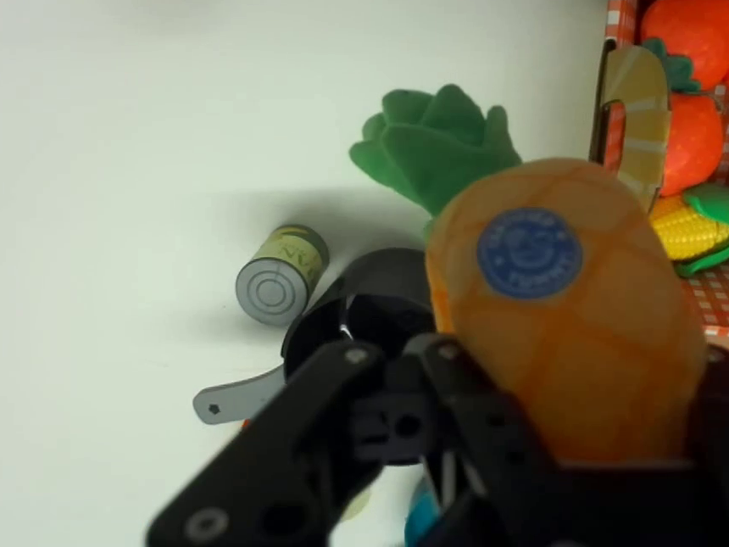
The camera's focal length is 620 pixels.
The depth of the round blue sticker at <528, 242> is 12.9 centimeters.
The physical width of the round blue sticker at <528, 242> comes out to 2.1 centimeters.
